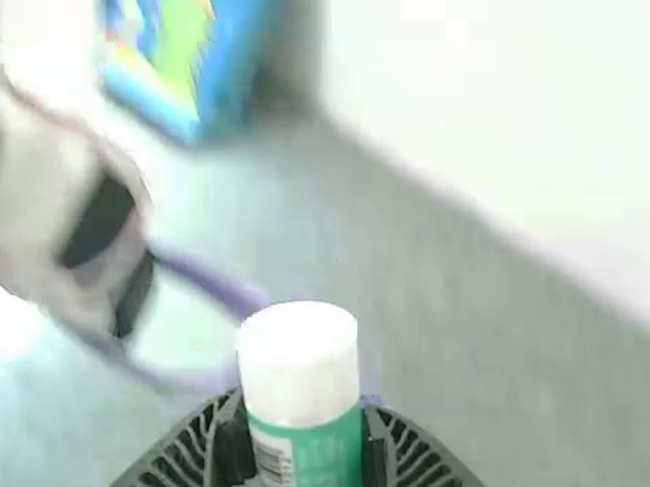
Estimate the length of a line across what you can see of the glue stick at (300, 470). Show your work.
True size ~ 2.0 cm
Opposite edges: (258, 473), (360, 467)
Size in pixels = sqrt((360 - 258)**2 + (473 - 467)**2) = 102 px
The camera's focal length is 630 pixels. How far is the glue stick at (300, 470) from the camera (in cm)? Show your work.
Depth = focal length * true size / size in pixels = 630 * 2.0 / 102 = 12.4 cm
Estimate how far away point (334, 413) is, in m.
0.118
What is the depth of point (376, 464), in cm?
11.9
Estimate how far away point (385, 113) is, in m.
0.578
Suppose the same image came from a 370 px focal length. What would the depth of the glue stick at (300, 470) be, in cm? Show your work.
Depth = focal length * true size / size in pixels = 370 * 2.0 / 102 = 7.3 cm
